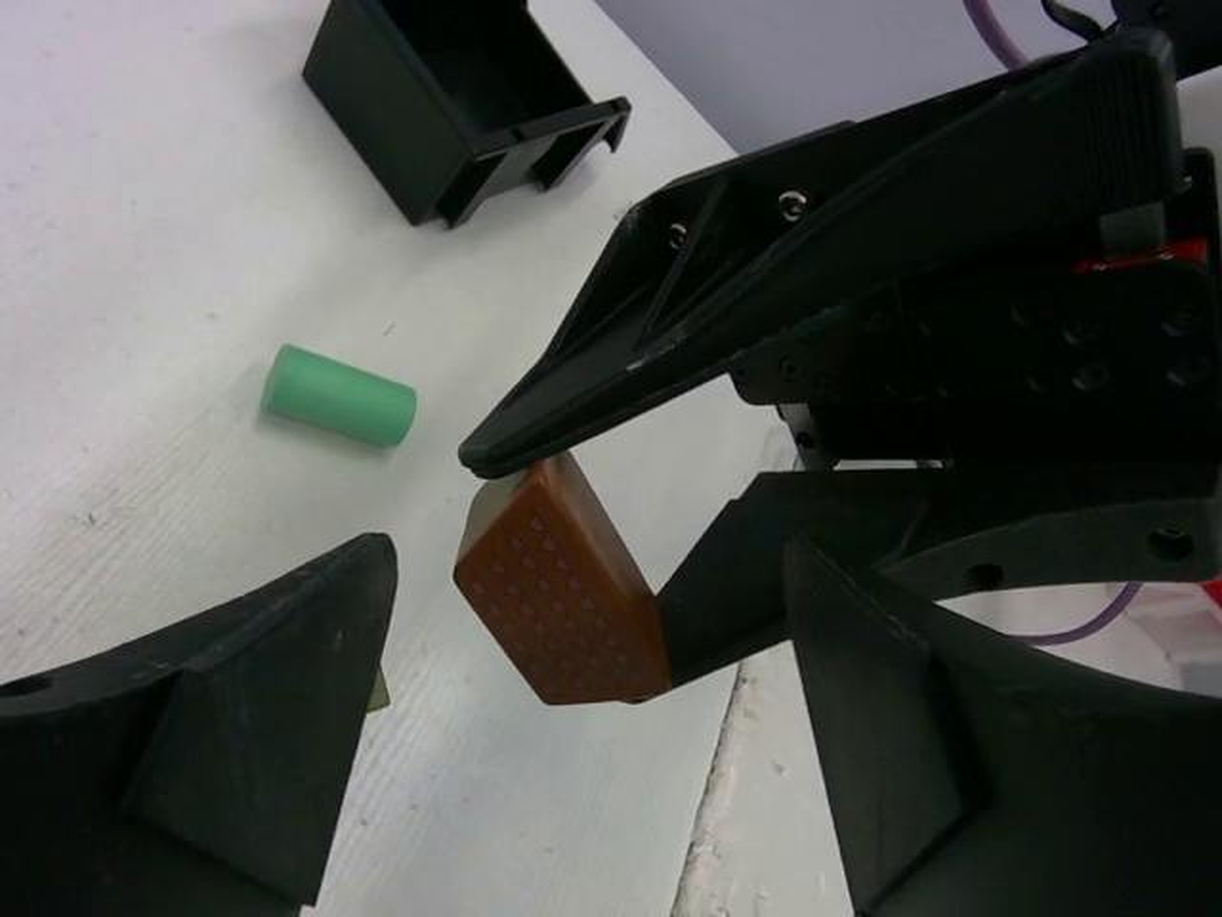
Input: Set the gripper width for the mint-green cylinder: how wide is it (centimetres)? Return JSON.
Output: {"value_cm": 3.0}
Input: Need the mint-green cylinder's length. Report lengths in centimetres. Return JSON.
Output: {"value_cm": 6.3}
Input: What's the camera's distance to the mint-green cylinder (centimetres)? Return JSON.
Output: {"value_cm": 32.3}
